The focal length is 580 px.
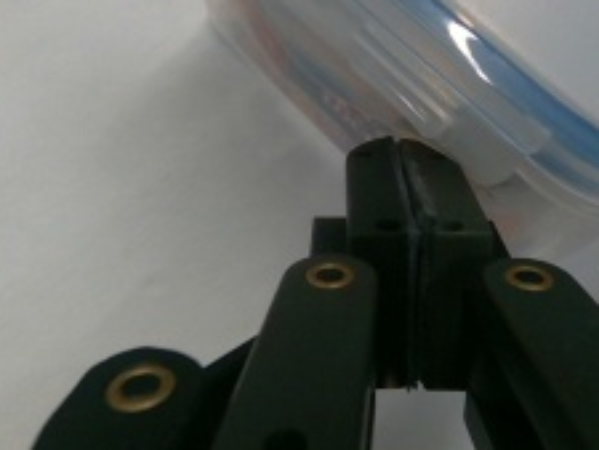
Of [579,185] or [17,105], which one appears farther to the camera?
[17,105]

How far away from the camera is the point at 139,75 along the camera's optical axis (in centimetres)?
15.1

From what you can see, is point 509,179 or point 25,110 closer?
point 509,179

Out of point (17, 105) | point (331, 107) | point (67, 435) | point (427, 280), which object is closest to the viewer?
point (67, 435)

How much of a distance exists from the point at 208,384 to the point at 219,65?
10.8 cm

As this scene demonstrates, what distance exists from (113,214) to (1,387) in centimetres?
4.1

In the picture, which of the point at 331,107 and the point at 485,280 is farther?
the point at 331,107

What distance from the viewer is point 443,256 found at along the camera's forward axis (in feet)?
0.26

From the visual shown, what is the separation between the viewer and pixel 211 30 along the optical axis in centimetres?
15.6

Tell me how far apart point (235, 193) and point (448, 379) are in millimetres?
73

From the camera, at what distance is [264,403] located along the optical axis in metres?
0.06

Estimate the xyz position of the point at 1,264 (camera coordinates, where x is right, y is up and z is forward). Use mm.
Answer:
(-64, -8, 132)

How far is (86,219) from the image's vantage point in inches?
5.36

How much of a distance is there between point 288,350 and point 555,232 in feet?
0.20

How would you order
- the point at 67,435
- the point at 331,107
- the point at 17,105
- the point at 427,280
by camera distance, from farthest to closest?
1. the point at 17,105
2. the point at 331,107
3. the point at 427,280
4. the point at 67,435

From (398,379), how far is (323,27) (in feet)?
0.20

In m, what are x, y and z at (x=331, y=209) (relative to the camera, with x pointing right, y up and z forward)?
(0.008, 0.004, 0.136)

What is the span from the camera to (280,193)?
5.45 inches

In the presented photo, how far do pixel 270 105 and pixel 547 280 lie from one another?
0.09m

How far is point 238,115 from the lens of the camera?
14.6cm

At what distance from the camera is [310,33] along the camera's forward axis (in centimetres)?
10.5

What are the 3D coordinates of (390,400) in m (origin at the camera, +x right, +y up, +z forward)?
(0.019, -0.036, 0.120)

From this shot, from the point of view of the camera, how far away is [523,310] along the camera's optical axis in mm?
67
